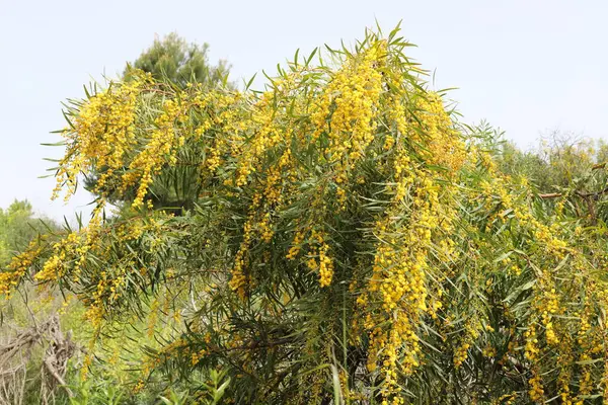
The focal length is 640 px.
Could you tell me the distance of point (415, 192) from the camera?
2266 mm

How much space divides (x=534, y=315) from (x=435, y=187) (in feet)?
2.14

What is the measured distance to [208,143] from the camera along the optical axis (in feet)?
9.93

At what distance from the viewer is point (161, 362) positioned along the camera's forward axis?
3.36 metres

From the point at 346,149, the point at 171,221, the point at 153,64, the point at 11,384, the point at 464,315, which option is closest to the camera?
the point at 346,149

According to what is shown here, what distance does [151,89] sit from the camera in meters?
3.03

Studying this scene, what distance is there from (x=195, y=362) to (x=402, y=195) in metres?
1.53

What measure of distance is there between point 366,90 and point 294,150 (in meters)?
0.49

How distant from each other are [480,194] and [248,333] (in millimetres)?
1313

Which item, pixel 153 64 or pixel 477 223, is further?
pixel 153 64

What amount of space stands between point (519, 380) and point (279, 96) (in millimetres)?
1687

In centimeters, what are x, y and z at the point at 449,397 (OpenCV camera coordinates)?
(68, 91, 302)

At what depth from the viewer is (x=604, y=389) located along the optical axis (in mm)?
2316

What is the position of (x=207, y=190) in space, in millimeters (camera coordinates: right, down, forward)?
(-494, -59, 3291)

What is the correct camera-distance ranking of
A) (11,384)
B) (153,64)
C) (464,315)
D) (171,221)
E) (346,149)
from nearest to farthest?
(346,149)
(464,315)
(171,221)
(11,384)
(153,64)

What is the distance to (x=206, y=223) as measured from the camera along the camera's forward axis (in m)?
3.11

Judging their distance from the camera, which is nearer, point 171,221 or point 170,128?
point 170,128

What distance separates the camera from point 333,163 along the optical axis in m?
2.29

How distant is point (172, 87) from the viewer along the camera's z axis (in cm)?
317

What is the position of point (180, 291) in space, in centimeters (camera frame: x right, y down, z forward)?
(-65, 47, 342)

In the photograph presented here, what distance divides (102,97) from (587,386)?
2.21 m

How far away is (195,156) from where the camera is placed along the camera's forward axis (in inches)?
123

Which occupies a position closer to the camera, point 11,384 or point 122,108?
point 122,108
